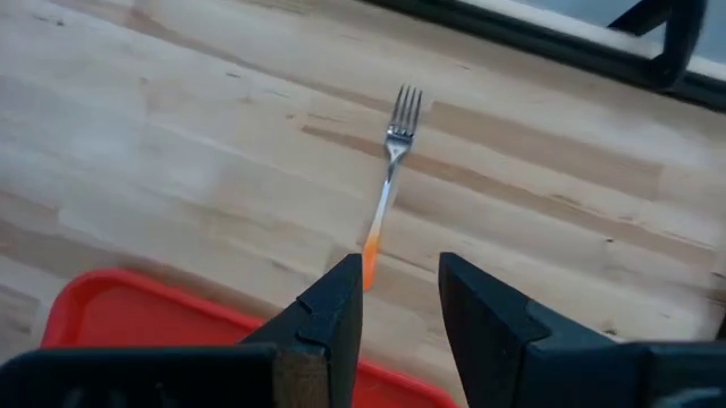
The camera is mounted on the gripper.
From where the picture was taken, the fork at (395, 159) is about 36.6 centimeters away.
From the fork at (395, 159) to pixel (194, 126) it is 21.3 centimeters.
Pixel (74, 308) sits 38.9 centimeters from the camera.
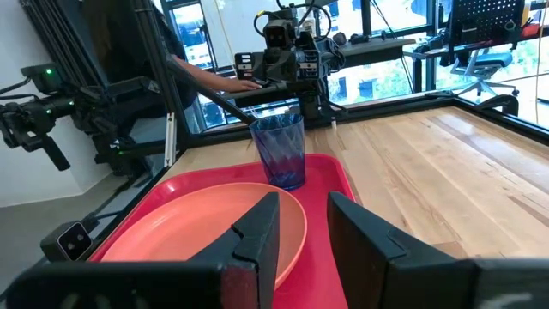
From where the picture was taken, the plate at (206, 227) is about 41.0 centimeters away.
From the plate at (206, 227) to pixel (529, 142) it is 55.9 centimeters.
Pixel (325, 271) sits 30.2 centimeters from the camera.
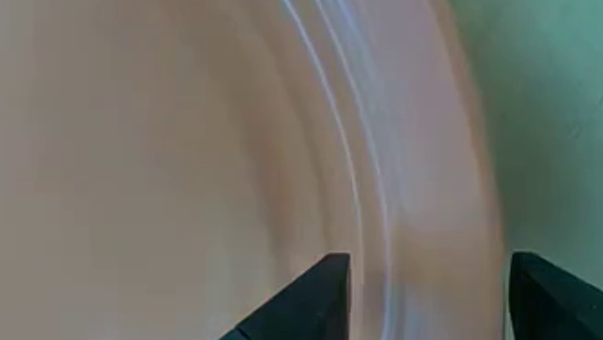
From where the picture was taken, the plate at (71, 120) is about 12.4 centimeters away.
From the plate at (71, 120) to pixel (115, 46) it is 1.8 centimeters.
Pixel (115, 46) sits 11.8 centimeters from the camera.
